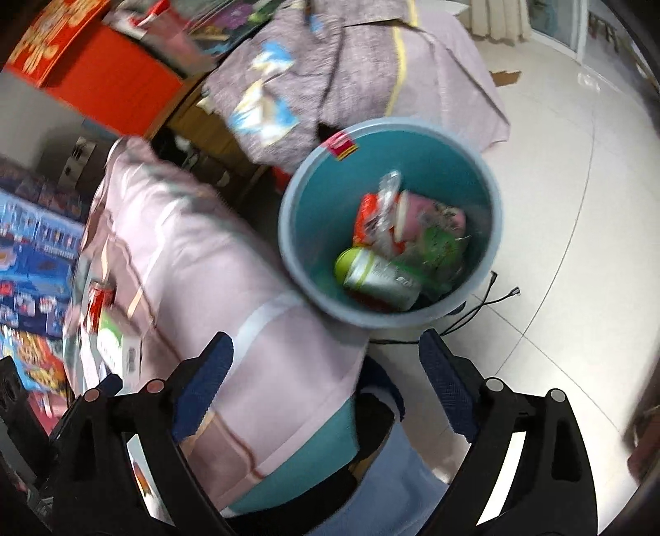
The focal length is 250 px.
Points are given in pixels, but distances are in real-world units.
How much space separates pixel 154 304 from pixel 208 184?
0.482m

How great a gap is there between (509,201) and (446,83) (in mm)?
410

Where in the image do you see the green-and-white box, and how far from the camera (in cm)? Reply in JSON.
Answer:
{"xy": [117, 342], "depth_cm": 24.0}

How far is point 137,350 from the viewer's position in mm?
253

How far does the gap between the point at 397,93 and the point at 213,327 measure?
0.357 metres

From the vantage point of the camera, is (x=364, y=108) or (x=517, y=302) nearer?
(x=364, y=108)

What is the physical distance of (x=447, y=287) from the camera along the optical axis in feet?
0.902

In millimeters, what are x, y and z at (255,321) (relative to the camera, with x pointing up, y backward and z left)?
(-43, -190, 55)

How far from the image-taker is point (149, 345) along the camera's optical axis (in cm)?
24.8

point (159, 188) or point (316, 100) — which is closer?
point (316, 100)

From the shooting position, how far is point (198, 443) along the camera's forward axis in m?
0.189

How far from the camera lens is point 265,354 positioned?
0.177 metres

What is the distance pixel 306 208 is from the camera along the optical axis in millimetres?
302

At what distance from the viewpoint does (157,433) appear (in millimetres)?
46

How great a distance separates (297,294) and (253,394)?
9.7 centimetres

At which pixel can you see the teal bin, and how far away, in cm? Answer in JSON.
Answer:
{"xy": [313, 198], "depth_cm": 30.9}

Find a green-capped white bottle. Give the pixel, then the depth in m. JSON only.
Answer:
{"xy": [379, 274], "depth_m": 0.297}

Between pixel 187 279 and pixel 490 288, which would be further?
pixel 490 288

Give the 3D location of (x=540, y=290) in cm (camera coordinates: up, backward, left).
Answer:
(-6.2, -47.0, -54.4)

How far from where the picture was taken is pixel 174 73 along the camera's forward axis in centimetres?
40.8
